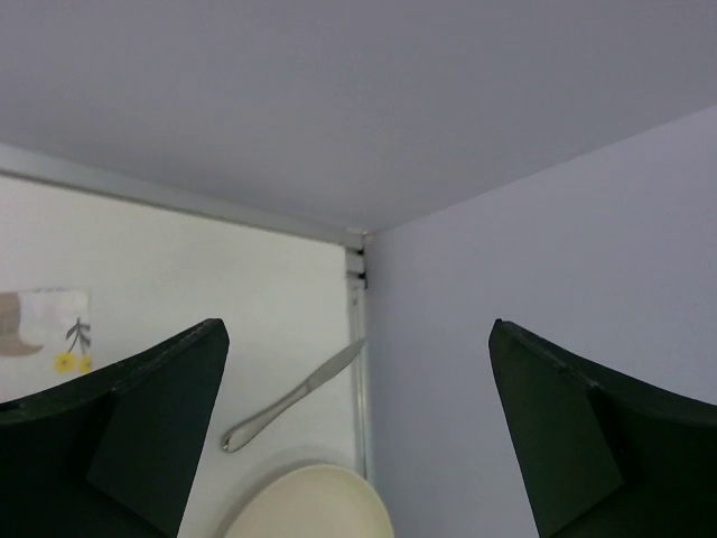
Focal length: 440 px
From the lens, pixel (370, 249) is about 54.4 cm away.
In camera coordinates, the cream plate located at (309, 504) has a depth of 39.3 cm.
The silver knife located at (294, 393) has a depth from the camera of 40.7 cm.
For pixel (291, 395) versus pixel (580, 374), closer to the camera is pixel (580, 374).
The camera is separated from pixel (464, 416) by 43.9 cm.
The camera sees pixel (346, 93) at a depth of 28.2 cm.
Measured point to point, the silver knife located at (294, 393) and the cream plate located at (309, 504) are 9.9 cm apart.
